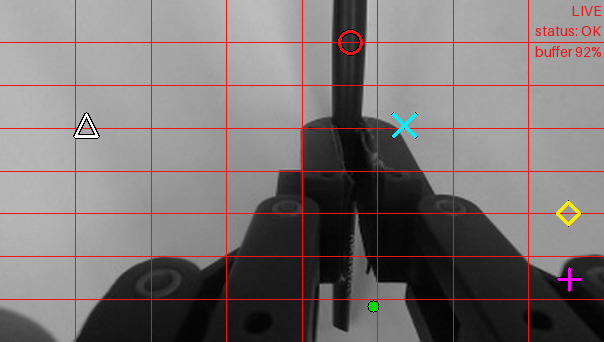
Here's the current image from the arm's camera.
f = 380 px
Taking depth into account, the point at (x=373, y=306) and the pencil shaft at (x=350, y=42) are 85 millimetres apart.
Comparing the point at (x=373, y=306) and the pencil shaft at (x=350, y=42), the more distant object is the point at (x=373, y=306).
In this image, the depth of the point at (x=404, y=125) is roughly 123 millimetres.
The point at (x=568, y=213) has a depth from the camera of 120 millimetres.
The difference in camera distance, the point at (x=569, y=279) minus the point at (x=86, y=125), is -74 millimetres.
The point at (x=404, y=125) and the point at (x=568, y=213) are 61 millimetres apart.
